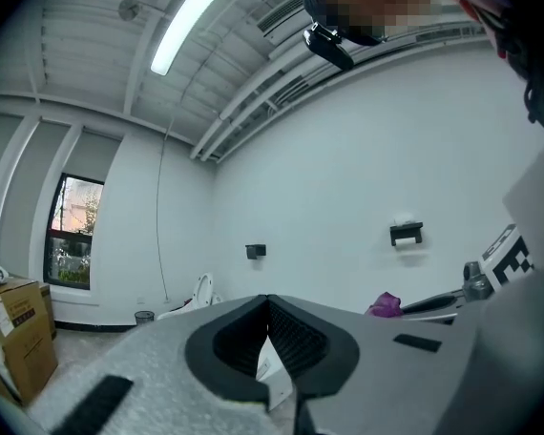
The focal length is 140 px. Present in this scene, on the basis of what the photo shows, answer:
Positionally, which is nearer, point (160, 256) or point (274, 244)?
point (274, 244)

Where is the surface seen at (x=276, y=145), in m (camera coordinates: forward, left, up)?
(1.512, -0.052, 0.798)

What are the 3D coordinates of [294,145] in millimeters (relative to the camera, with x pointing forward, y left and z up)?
(1336, -222, 708)

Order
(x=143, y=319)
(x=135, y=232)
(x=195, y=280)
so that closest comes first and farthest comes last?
(x=143, y=319), (x=135, y=232), (x=195, y=280)

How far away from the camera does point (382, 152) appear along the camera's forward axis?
31.82 inches

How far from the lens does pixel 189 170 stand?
2041mm

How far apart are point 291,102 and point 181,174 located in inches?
70.52

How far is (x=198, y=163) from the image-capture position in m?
2.18

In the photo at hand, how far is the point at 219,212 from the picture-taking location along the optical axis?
2044 mm

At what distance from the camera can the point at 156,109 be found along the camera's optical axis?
142.0 centimetres

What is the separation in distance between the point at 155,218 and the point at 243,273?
4.460ft

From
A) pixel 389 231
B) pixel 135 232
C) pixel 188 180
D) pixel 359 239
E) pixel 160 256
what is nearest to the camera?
pixel 389 231

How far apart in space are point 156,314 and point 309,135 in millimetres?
2670

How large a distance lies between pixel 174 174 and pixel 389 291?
2.67 m

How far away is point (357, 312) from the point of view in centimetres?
71.8

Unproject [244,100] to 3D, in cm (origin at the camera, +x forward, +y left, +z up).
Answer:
(155.2, 33.1, 150.2)

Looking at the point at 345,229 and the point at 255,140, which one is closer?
the point at 345,229

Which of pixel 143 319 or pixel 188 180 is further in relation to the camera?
pixel 188 180

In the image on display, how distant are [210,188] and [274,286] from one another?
6.154 ft

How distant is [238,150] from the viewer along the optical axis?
2.05 metres

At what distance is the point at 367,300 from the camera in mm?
701

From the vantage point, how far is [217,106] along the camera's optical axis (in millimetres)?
1652

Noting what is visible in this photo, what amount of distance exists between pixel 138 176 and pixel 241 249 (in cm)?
169.5
